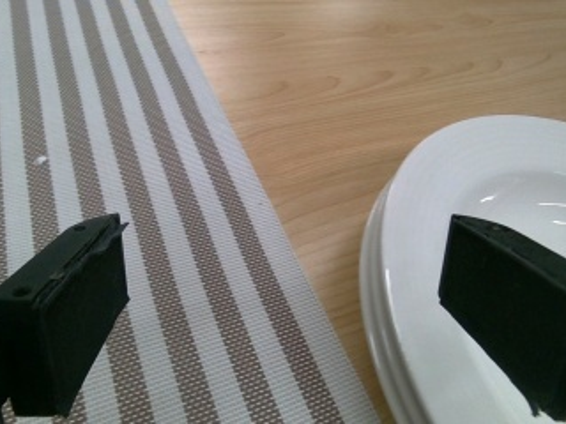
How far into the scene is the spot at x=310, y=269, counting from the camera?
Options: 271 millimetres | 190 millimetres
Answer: 190 millimetres
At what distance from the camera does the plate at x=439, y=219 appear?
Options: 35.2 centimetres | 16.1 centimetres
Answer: 16.1 centimetres
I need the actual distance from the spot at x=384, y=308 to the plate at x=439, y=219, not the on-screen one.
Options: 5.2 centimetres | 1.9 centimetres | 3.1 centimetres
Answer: 5.2 centimetres
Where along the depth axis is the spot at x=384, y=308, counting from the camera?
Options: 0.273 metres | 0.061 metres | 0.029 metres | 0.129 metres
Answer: 0.129 metres
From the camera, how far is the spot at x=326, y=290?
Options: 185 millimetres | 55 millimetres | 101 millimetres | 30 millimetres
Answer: 185 millimetres
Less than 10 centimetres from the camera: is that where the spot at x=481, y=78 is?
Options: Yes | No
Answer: No
